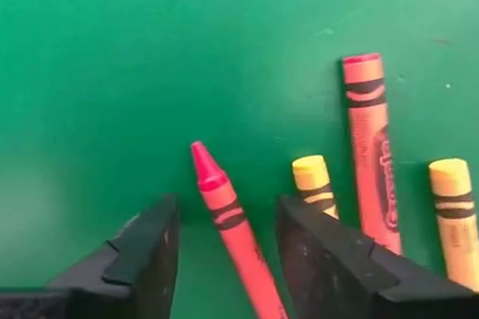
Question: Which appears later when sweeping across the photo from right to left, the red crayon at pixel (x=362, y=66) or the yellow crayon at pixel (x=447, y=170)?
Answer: the red crayon

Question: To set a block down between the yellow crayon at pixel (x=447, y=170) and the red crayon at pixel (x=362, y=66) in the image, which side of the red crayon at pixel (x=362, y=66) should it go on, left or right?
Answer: right

